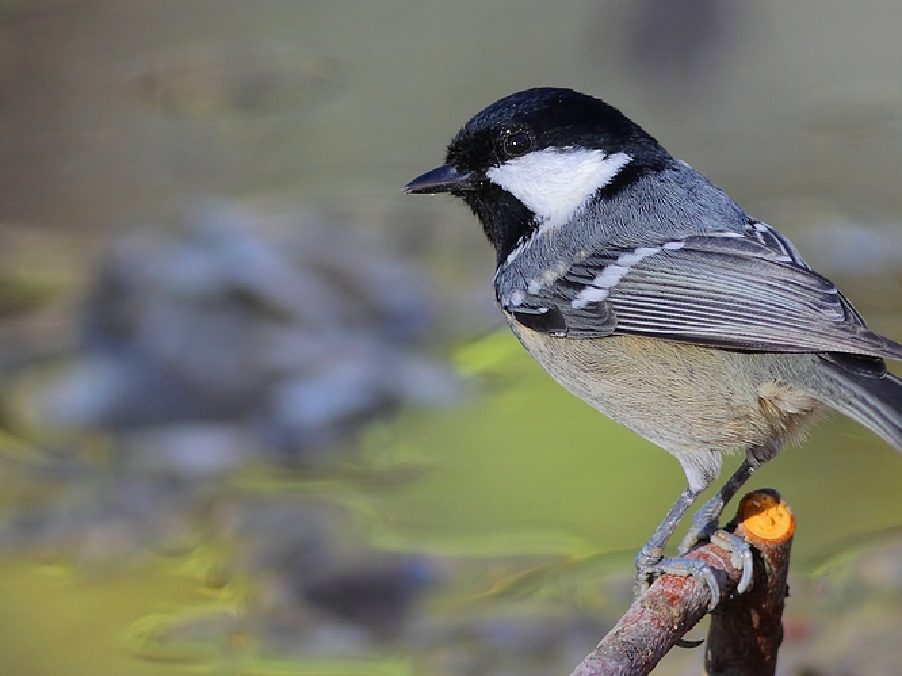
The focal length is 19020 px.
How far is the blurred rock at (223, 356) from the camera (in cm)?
292.9
